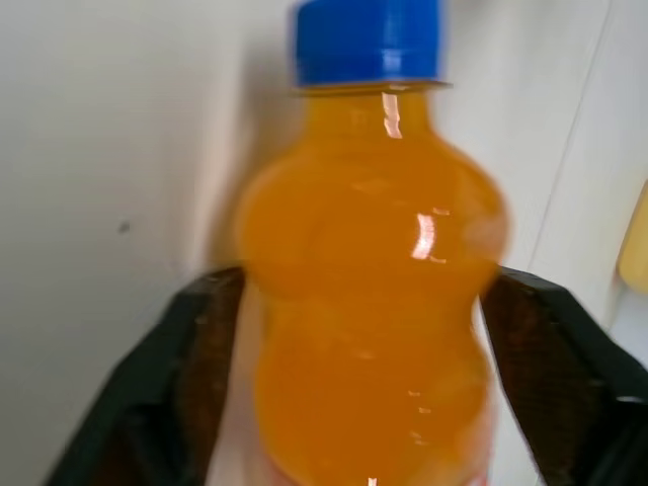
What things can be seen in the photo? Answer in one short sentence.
There is an orange bottle with a blue cap, two dark gripper fingers, a pale surface and part of a yellowish object at the right edge.

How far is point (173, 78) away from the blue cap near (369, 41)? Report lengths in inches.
1.7 inches.

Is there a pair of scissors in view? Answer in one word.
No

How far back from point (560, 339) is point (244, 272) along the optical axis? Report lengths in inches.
1.4 inches.

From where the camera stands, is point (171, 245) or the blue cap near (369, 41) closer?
The blue cap near (369, 41).

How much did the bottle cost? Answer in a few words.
Can't tell from the photo.

